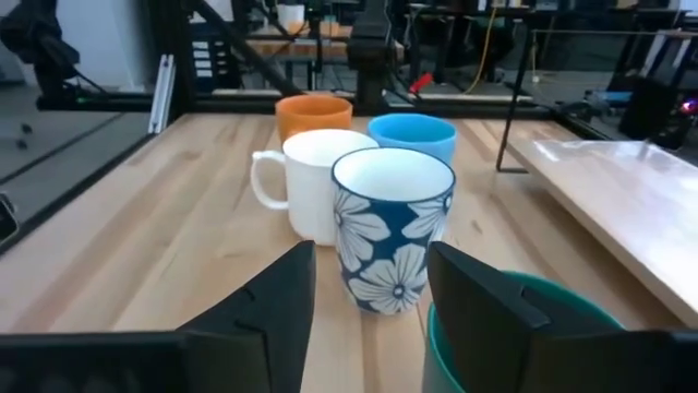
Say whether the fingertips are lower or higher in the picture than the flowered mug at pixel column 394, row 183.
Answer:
lower
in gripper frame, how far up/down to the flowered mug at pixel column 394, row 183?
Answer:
1.2 inches down
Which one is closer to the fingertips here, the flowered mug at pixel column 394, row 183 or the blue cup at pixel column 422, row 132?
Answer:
flowered mug
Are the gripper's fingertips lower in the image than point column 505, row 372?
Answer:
no
